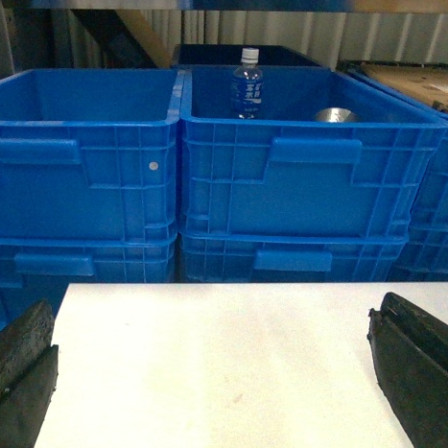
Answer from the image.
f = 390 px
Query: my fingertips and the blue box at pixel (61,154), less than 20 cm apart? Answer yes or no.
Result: No
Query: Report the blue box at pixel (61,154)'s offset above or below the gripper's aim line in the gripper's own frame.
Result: Down by 7.6 cm
